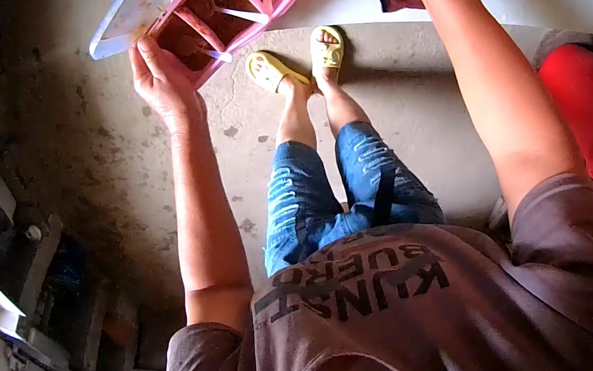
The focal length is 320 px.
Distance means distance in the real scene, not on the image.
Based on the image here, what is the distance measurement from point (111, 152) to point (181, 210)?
1.176 metres

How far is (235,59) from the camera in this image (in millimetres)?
1065

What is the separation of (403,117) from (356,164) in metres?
0.699

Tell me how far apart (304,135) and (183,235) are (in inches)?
23.03

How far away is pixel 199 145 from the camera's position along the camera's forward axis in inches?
13.63

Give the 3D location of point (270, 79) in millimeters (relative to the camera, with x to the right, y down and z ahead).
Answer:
(-97, -352, 1052)

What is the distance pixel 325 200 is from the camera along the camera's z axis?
0.712 metres

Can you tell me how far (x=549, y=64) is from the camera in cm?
102.0

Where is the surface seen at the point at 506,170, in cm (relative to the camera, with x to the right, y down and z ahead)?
(19.5, -1.0, 25.7)

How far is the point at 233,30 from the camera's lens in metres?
0.327

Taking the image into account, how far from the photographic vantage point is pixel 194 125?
0.335 meters

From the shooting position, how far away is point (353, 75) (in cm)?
112.4

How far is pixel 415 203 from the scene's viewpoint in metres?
0.578

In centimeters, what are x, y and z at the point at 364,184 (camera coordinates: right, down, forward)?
(14.3, -0.2, 66.9)

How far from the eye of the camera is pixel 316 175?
0.765m
